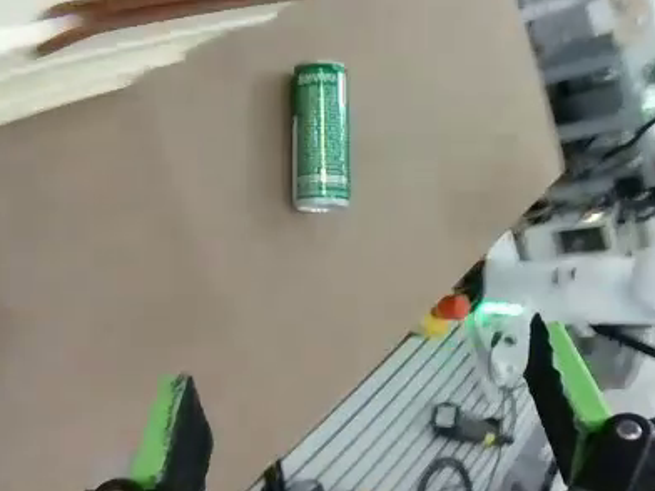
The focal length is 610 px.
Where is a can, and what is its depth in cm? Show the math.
Position in the image: (319, 136)
Endpoints: (320, 62), (320, 211)
Size in pixels = 211 - 62 = 149 px
Actual size ~ 13.3 cm
Distance from the camera = focal length * actual size / size in pixels = 610 * 13.3 / 149 = 54.4 cm
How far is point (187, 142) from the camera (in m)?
0.476
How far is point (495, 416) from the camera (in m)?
1.017
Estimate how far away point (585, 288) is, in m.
0.900
